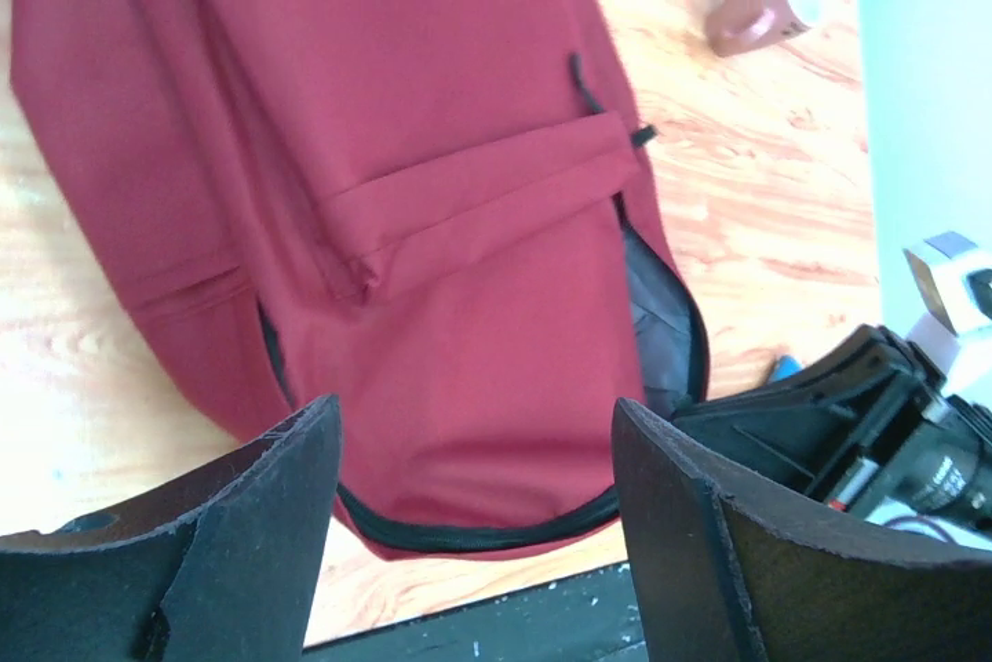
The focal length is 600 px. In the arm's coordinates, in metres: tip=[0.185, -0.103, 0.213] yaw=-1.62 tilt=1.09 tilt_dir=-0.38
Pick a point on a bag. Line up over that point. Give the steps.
Bag: pixel (352, 171)
Going straight down, the gripper lands at: (271, 400)
Gap right in the image: about 0.001 m
Gap up in the image: about 0.093 m
Image right, in the arm's axes = (cos(yaw), sin(yaw)) = (cos(-1.62), sin(-1.62)) = (-0.049, -0.999)
Image up, in the arm's axes = (-sin(yaw), cos(yaw)) = (0.999, -0.049)
Move = gap right * image right + gap up * image up = 0.001 * (-0.049, -0.999) + 0.093 * (0.999, -0.049) = (0.093, -0.006) m
Goal = tip + move = (0.185, -0.103) + (0.093, -0.006) = (0.278, -0.109) m
Length of the move = sqrt(0.093^2 + (-0.006)^2) = 0.093 m
Lined up to begin with (within 0.02 m)? 0.093 >= 0.02, so no
